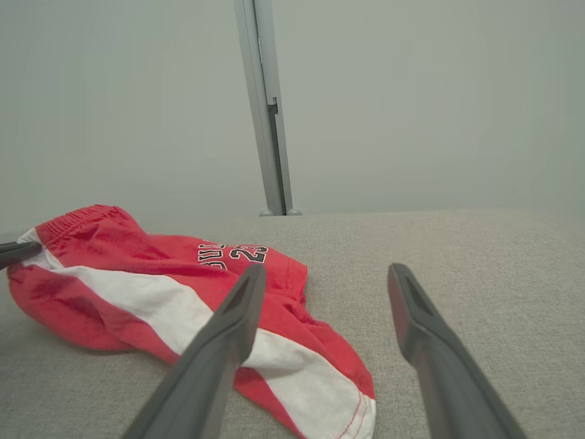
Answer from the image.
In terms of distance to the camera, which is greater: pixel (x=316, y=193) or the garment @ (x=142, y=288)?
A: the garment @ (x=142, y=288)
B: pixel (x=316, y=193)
B

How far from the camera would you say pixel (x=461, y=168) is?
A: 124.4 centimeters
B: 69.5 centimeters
B

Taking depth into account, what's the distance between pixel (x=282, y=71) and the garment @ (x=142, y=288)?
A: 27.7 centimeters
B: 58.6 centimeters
B

